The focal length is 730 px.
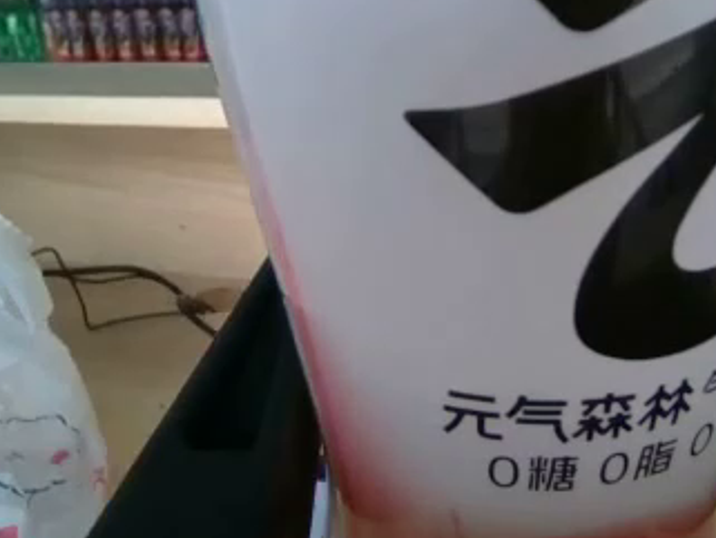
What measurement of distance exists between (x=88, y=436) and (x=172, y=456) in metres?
0.328

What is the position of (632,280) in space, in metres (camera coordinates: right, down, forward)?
(0.023, 0.001, 0.059)

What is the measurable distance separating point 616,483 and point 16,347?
0.419 metres

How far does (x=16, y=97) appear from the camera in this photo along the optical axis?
502 mm

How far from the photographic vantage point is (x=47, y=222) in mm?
677

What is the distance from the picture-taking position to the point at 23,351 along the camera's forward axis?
1.405ft

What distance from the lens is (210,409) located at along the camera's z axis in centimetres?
8.8

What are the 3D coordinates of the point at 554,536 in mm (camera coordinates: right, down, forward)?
(22, 30, 80)

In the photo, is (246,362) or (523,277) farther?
(246,362)

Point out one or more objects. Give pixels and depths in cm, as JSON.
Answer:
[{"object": "bottle", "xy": [576, 193], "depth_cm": 5.5}]

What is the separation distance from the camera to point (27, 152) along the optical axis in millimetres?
648

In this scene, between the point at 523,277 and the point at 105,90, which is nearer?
the point at 523,277

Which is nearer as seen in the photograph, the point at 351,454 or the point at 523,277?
the point at 523,277

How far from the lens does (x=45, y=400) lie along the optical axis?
1.277 ft

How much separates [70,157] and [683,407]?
0.632m

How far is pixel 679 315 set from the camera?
6.2 centimetres

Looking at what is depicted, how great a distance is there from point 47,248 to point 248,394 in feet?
2.151

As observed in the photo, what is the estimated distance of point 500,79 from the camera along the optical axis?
0.164ft
